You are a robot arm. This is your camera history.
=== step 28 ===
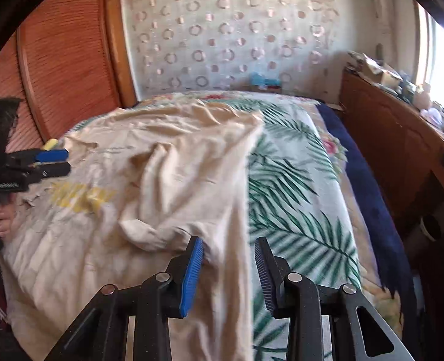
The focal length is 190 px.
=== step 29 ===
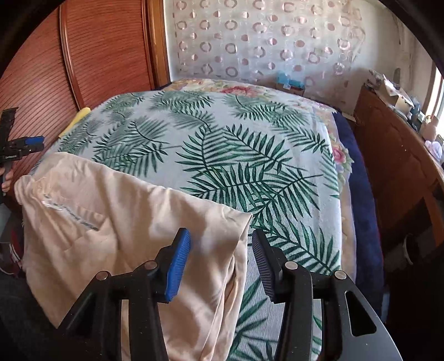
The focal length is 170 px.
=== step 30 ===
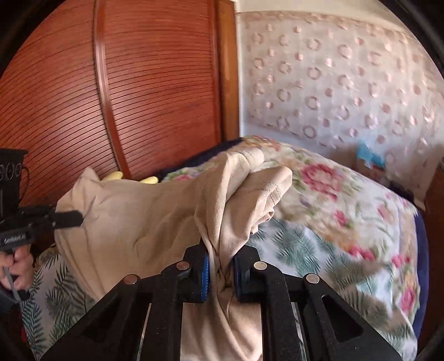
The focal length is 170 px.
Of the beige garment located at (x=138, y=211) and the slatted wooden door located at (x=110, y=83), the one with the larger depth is the slatted wooden door.
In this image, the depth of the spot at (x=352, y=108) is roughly one hundred seven centimetres.
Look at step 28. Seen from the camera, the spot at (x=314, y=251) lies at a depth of sixteen centimetres.
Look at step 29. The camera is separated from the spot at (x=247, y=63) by one hundred fifty-five centimetres.
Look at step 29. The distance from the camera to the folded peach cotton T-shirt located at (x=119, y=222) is fourteen centimetres.
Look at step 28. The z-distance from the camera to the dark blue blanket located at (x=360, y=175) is sixty-three centimetres.
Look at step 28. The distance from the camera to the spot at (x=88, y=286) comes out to thirteen centimetres.
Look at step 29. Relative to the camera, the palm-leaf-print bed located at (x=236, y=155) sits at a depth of twenty-two centimetres.
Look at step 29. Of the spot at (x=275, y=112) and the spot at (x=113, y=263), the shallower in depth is the spot at (x=113, y=263).
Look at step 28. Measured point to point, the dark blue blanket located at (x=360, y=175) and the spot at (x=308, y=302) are seventy-eight centimetres apart.
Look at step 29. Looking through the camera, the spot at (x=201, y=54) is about one hundred sixty centimetres away.
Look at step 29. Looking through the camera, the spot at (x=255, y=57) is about one hundred forty-six centimetres away.
